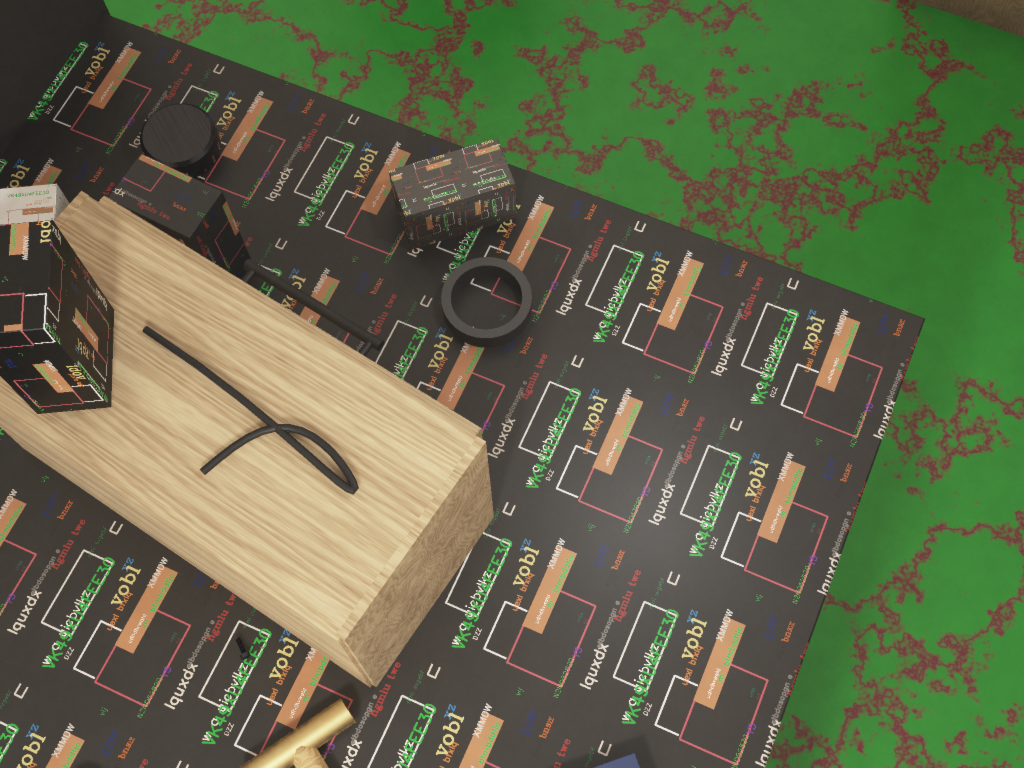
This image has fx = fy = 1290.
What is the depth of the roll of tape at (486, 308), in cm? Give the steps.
Physical size: about 10.1 cm
Opposite edges: (486, 257), (486, 347)
Apparent size = 347 - 257 = 90 px
Depth = focal length * physical size / apparent size = 1290 * 10.1 / 90 = 144.8 cm
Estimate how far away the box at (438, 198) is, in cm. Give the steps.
Physical size: about 12.7 cm
Opposite edges: (397, 211), (511, 176)
Apparent size = sqrt((511 - 397)^2 + (211 - 176)^2) = 119 px
Depth = focal length * physical size / apparent size = 1290 * 12.7 / 119 = 137.7 cm
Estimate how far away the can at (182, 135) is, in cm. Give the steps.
Physical size: about 9.0 cm
Opposite edges: (147, 119), (219, 153)
Apparent size = sqrt((219 - 147)^2 + (153 - 119)^2) = 80 px
Depth = focal length * physical size / apparent size = 1290 * 9.0 / 80 = 145.1 cm
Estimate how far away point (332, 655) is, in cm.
118.7
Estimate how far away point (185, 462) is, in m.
1.096
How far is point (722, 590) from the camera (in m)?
1.267
